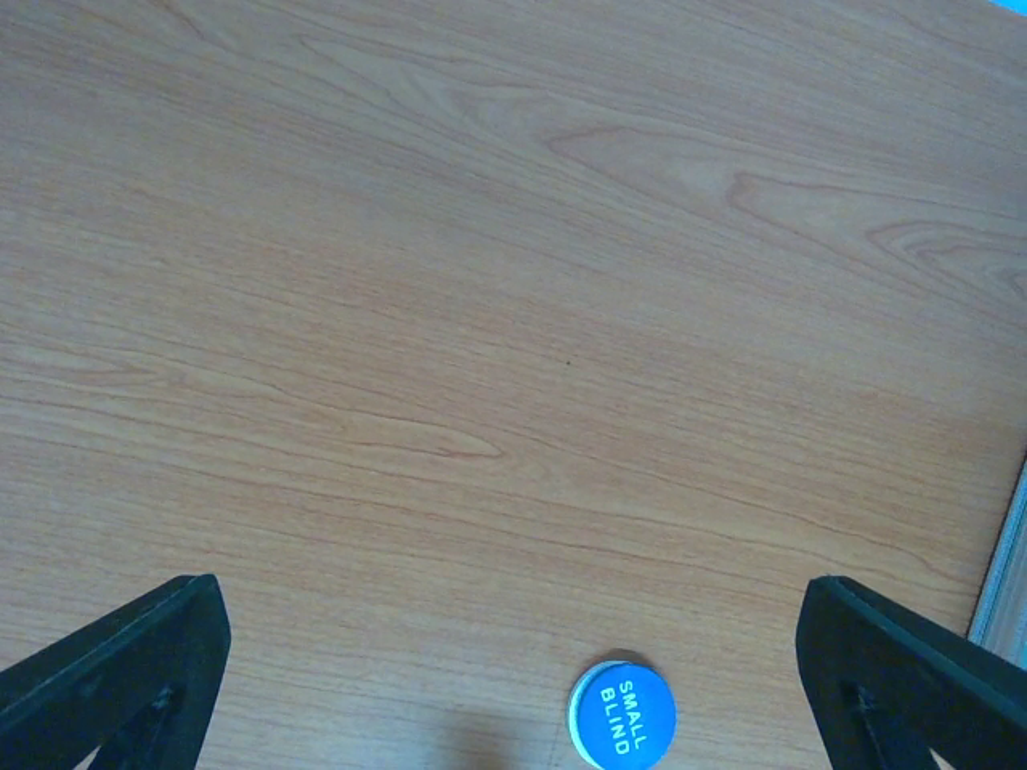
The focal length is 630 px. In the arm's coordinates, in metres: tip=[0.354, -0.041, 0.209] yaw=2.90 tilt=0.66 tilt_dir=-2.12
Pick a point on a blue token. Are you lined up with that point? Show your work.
Blue token: at (621, 713)
Going straight down, the gripper lands at: (414, 546)
Error right in the picture: about 0.094 m
Error up in the picture: about -0.075 m
Picture right, in the arm's axes = (cos(yaw), sin(yaw)) = (cos(2.90), sin(2.90)) = (-0.971, 0.239)
Picture up, in the arm's axes = (-sin(yaw), cos(yaw)) = (-0.239, -0.971)
Move = error right * picture right + error up * picture up = 0.094 * (-0.971, 0.239) + (-0.075) * (-0.239, -0.971) = (-0.073, 0.095) m
Target = tip + move = (0.354, -0.041) + (-0.073, 0.095) = (0.281, 0.054) m
Length of the move = sqrt((-0.073)^2 + 0.095^2) = 0.120 m
Lined up (within 0.02 m)? 0.120 >= 0.02, so no
